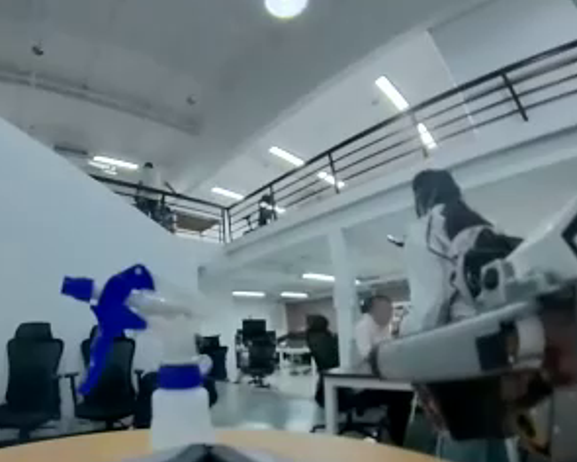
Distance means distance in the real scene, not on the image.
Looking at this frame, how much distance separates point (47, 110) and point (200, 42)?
113.09 inches

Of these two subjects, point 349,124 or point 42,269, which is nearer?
point 42,269

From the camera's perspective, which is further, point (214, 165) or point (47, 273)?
point (214, 165)

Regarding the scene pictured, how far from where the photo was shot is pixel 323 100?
542.5 cm

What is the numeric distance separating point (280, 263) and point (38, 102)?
200.94 inches

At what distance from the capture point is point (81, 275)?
81.51 inches

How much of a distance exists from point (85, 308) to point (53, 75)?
163.58 inches

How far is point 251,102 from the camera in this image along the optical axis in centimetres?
534.2

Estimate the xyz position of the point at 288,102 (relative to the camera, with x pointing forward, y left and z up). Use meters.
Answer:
(5.072, -0.068, 2.136)

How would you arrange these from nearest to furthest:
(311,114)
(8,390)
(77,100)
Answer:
(8,390), (77,100), (311,114)

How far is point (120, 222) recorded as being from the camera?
2523mm

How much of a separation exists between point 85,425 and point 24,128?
17.968 feet

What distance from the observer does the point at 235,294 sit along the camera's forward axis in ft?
17.212

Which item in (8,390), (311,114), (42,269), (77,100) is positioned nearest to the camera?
(8,390)

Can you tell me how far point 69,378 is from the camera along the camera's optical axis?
1638 mm

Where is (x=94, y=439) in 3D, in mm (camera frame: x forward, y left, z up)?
(402, 367, -413)

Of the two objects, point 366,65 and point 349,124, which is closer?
point 366,65

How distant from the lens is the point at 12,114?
3.749 m

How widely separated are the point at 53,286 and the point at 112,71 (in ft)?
12.868

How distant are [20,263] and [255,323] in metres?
4.067

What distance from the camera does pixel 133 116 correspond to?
16.187 feet

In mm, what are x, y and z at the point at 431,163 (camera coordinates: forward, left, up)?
(3260, -1511, 733)

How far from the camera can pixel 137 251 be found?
102.04 inches
